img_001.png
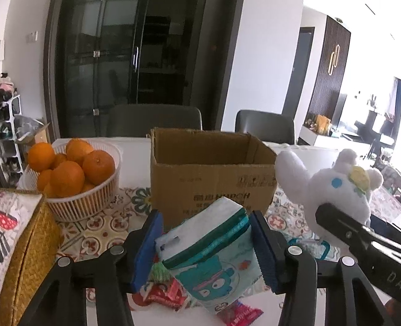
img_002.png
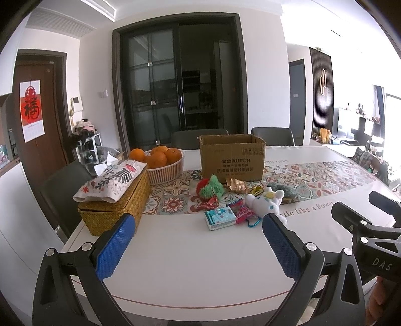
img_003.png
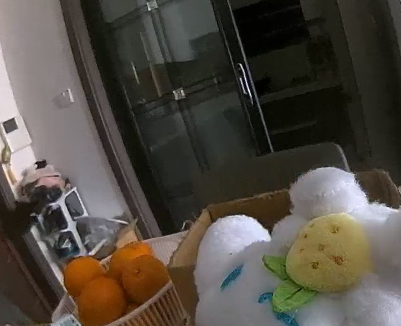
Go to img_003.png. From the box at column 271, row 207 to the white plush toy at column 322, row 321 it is 13.4 inches.
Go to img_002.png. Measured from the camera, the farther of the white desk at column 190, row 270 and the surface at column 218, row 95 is the surface at column 218, row 95.
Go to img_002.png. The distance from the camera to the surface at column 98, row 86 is 55.9 inches.
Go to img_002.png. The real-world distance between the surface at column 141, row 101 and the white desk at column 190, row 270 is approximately 73.2 inches.
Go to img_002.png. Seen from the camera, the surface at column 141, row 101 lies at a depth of 65.1 inches.
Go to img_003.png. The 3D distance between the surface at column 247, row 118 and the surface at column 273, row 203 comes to 49.4 inches.
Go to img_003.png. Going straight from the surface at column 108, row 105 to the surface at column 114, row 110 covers 1.9 inches.
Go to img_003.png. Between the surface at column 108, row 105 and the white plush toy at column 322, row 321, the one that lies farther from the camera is the surface at column 108, row 105.
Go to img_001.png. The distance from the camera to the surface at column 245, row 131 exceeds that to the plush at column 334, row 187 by 28.1 inches.
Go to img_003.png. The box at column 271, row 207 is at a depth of 16.3 inches.
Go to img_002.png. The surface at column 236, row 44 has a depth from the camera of 54.4 inches.
